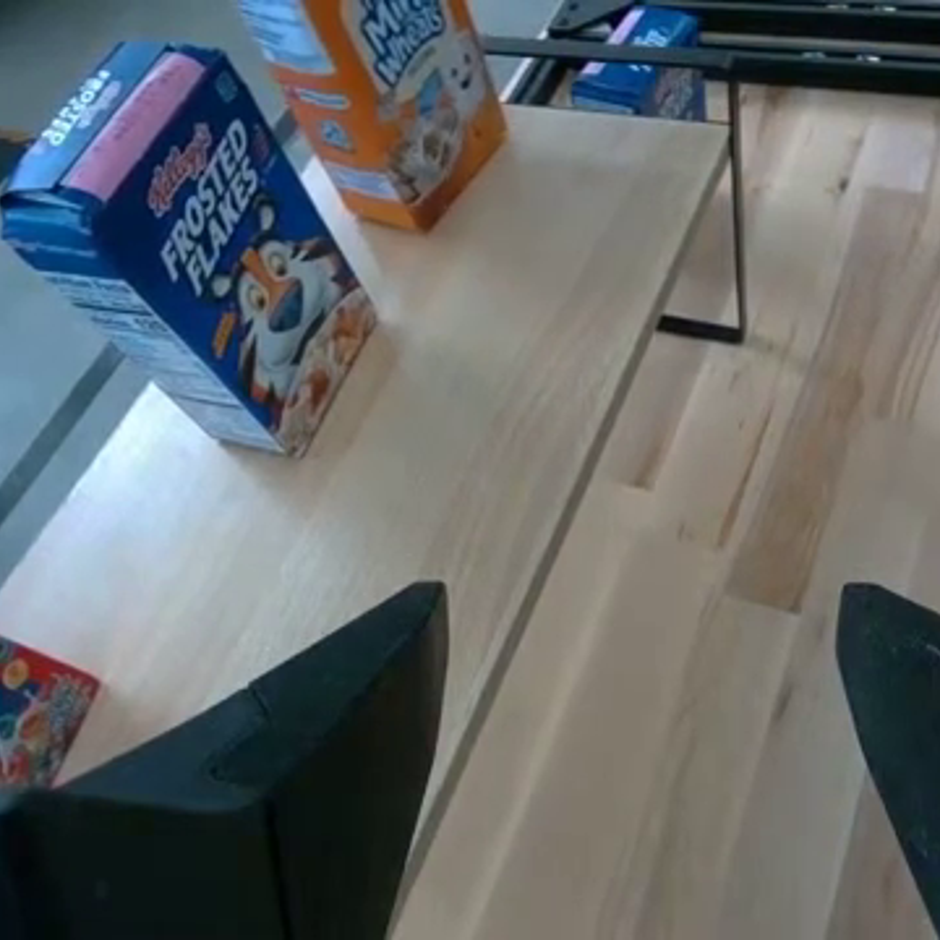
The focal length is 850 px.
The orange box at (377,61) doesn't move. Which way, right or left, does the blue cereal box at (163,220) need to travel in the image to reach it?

right

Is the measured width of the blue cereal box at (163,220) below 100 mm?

yes

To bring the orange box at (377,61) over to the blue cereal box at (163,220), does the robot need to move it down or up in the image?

down

